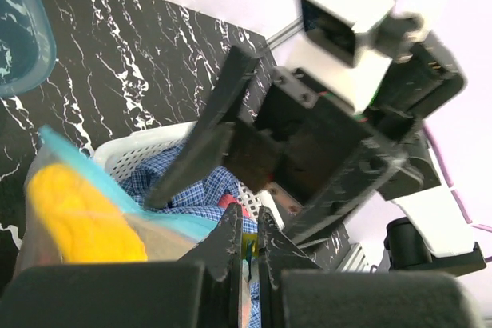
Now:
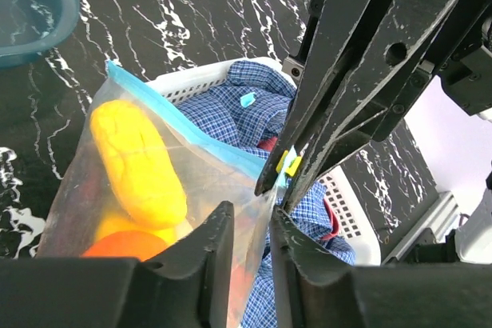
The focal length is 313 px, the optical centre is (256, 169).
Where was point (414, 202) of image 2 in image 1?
[333, 253]
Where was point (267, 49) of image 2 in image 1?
hidden
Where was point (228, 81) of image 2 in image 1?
hidden
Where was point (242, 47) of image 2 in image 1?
[195, 104]
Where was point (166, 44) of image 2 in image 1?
[126, 94]
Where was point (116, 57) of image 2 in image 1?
[75, 101]
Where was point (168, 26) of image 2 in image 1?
[128, 76]
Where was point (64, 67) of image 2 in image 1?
[18, 107]
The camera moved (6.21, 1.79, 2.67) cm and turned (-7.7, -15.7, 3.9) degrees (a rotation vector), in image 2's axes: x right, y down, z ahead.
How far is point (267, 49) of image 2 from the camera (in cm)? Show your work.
Same point in image 1: hidden, so can't triangulate
Estimated depth ≈ 61.8 cm
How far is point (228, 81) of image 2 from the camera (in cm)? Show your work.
Same point in image 1: hidden, so can't triangulate
Estimated depth ≈ 38.9 cm
